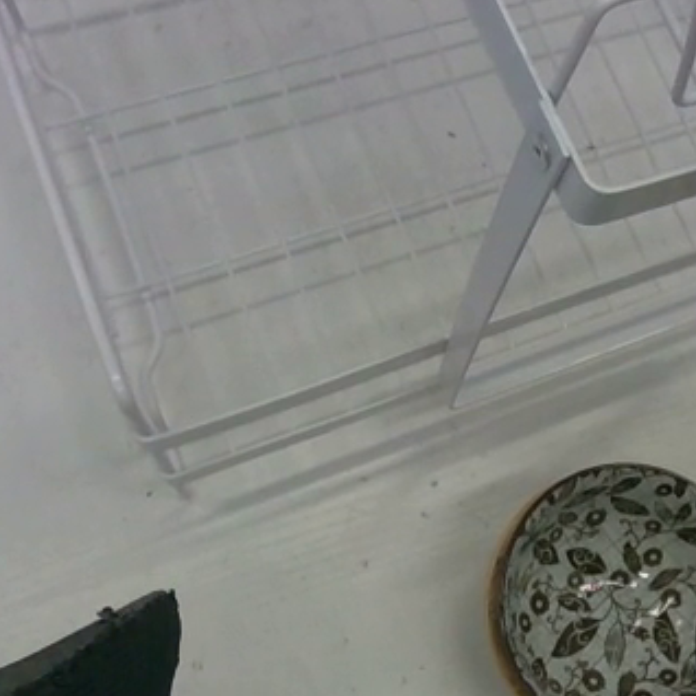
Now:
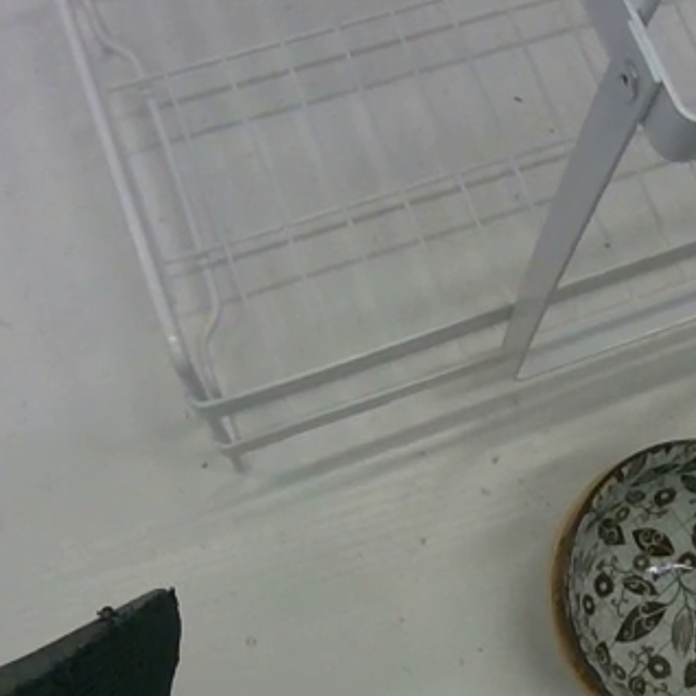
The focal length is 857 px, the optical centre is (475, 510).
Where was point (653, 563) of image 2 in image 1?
[586, 581]
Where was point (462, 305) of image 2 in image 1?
[401, 334]
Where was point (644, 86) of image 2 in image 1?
[555, 158]
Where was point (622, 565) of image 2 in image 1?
[557, 583]
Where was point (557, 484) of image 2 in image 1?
[494, 506]
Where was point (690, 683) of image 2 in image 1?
[623, 695]
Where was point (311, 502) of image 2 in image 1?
[256, 528]
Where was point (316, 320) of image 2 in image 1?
[257, 350]
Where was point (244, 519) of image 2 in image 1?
[189, 546]
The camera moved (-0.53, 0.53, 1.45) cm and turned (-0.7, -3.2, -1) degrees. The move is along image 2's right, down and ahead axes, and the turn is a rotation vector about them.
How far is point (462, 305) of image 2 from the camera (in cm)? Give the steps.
Match in image 1: (401, 334)
Lens distortion: small
With the camera's turn undone = (401, 334) rotated by (0.7, 3.2, 1) degrees = (452, 323)
Parallax in y = 323 - 305 = 18 px
Pixels from centre = 323 - 510 = -187 px
Depth = (focal length × move down - pixels from centre × move ahead) / parallax = (857 × 0.53 - (-187) × 1.45) / 18 = (454.21 - (-271.15)) / 18 = 725.36 / 18 = 40.3 cm
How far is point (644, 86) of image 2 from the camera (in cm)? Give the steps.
Match in image 1: (555, 158)
Lens distortion: small
With the camera's turn undone = (555, 158) rotated by (0.7, 3.2, 1) degrees = (610, 145)
Parallax in y = 145 - 86 = 59 px
Pixels from centre = 145 - 510 = -365 px
Depth = (focal length × move down - pixels from centre × move ahead) / parallax = (857 × 0.53 - (-365) × 1.45) / 59 = (454.21 - (-529.25)) / 59 = 983.46 / 59 = 16.7 cm
